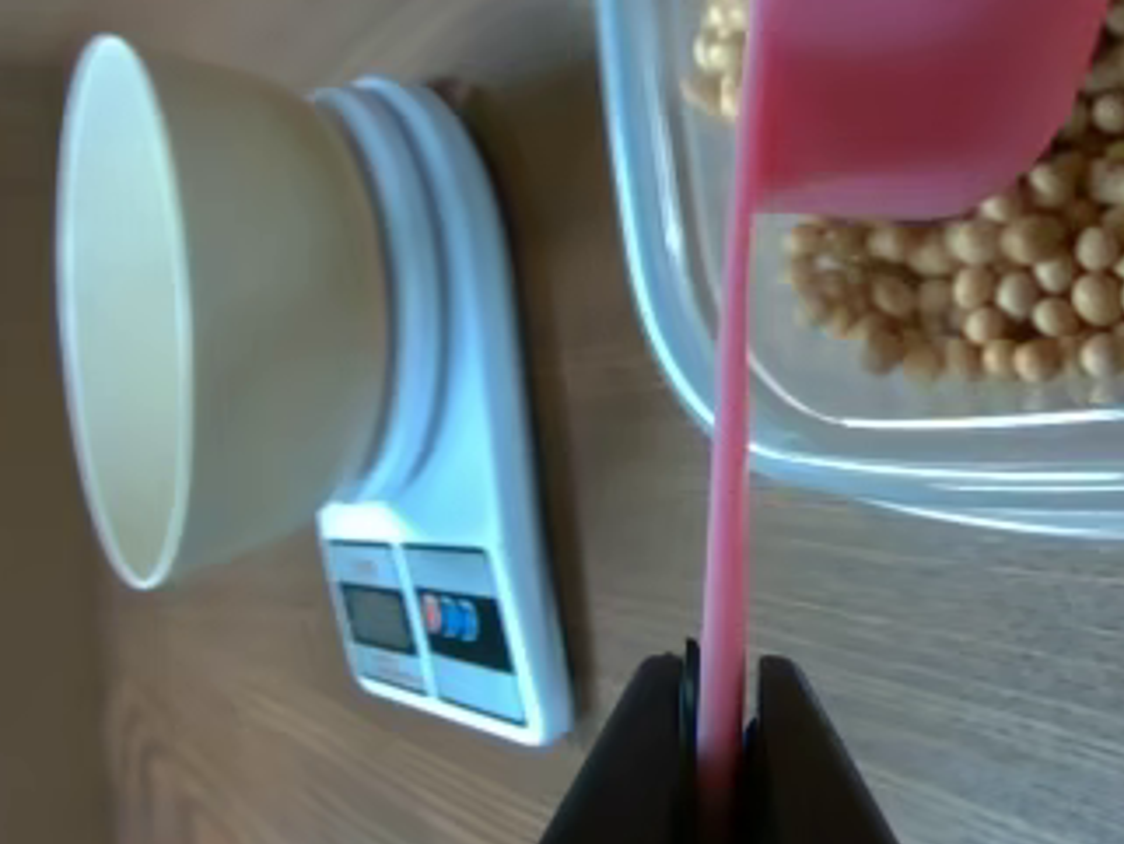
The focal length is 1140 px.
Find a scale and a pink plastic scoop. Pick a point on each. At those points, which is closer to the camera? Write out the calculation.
Scale: pixel (428, 527), depth ~ 36.5 cm
Pink plastic scoop: pixel (950, 5), depth ~ 11.1 cm
Comparison: 11.1 < 36.5
Answer: pink plastic scoop
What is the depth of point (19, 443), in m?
0.996
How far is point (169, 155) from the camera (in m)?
0.287
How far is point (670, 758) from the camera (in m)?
0.074
